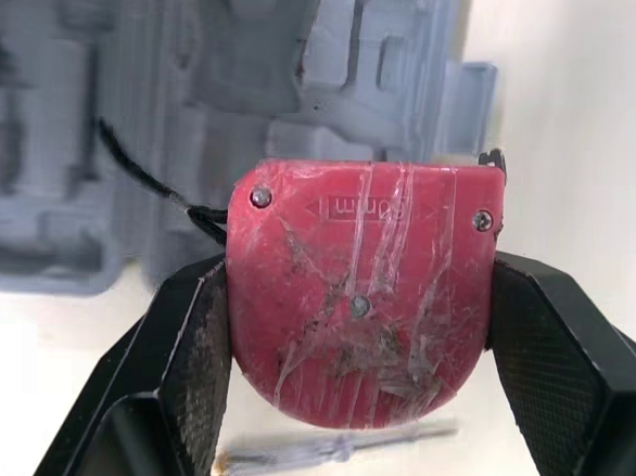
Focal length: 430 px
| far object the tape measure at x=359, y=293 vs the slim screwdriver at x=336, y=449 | The slim screwdriver. |
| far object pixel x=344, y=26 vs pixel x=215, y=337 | Pixel x=344, y=26. |
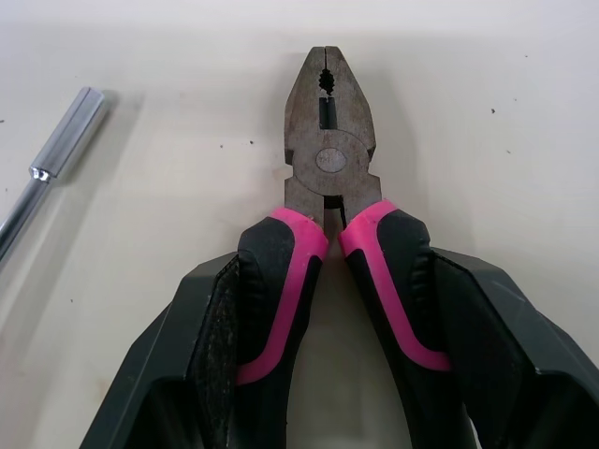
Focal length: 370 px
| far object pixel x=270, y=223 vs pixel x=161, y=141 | Pixel x=161, y=141. |
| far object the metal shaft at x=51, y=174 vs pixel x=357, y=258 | The metal shaft at x=51, y=174. |
